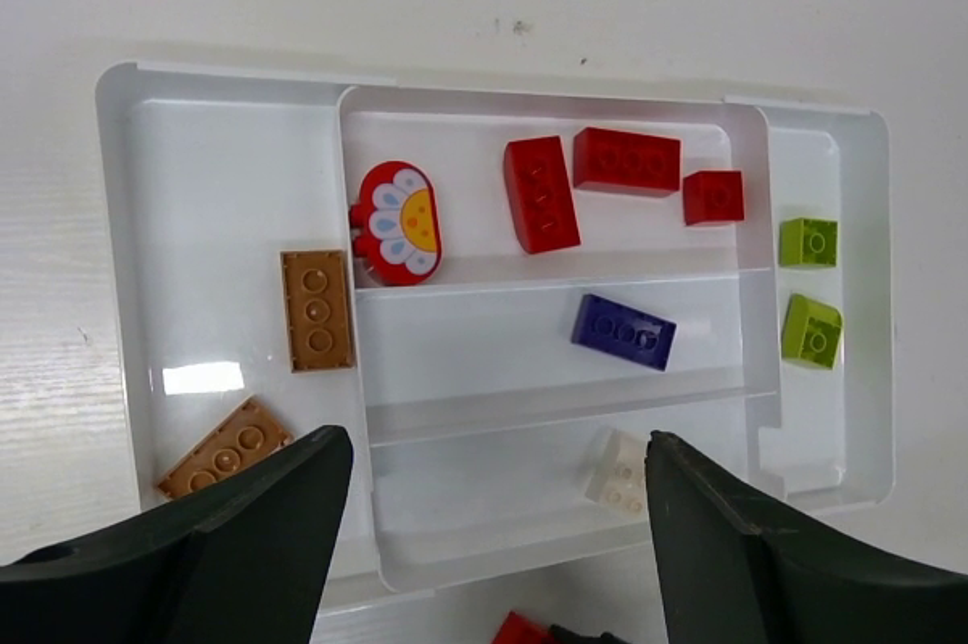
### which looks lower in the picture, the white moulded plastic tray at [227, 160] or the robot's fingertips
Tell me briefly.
In the picture, the robot's fingertips appear lower than the white moulded plastic tray at [227, 160].

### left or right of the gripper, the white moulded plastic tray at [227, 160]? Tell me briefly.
That's left.

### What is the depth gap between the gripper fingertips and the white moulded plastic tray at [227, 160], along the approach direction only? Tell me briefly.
That'd be 21.1 centimetres.

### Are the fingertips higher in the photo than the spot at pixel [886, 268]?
No.

